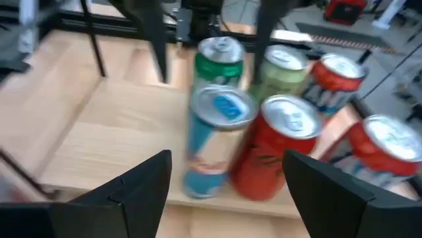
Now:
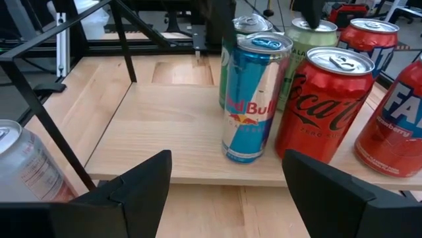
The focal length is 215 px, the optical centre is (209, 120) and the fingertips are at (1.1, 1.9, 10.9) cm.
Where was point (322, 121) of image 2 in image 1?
[269, 169]
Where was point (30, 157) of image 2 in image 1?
out of view
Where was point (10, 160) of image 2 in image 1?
out of view
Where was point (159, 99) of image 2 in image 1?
[129, 102]
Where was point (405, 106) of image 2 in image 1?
[345, 160]
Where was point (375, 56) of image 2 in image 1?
[337, 98]
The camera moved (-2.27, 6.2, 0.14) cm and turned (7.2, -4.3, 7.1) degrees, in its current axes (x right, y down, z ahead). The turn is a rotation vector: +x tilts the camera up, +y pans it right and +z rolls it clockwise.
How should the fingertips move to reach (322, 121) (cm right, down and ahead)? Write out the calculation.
In image 1: (269, 169)
Lens distortion: small
Without the rotation = (269, 169) rotated by (-7.2, 4.3, -7.1) degrees = (297, 191)
Shift in y = 191 − 121 = 70 px
Pixels from centre = 191 − 120 = 71 px
Depth = (focal length × move down − pixels from centre × move ahead) ÷ shift = (215 × 6.2 − 71 × 0.14) ÷ 70 = (1333 − 9.94) ÷ 70 = 1323.06 ÷ 70 = 18.9 cm
Right of the camera = (x − centre x) × depth ÷ focal length = (322 − 209) × 18.9 ÷ 215 = 9.9 cm
Down from the camera = (y − centre y) × depth ÷ focal length = (121 − 120) × 18.9 ÷ 215 = 0.1 cm
Offset = (right, down, depth) − fingertips = (9.9, 0.1, 18.9) − (1.1, 1.9, 10.9) = (8.8, -1.8, 8.0) cm
Would closing now pinch that exact spot? no
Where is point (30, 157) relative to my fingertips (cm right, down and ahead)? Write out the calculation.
In image 1: out of view, so can't triangulate
Depth ≈ 17.4 cm
Right of the camera ≈ -14.7 cm
Down from the camera ≈ 3.0 cm
Offset = (right, down, depth) − fingertips = (-14.7, 3.0, 17.4) − (1.1, 1.9, 10.9) = (-15.8, 1.1, 6.5) cm
Would closing now pinch that exact spot? no
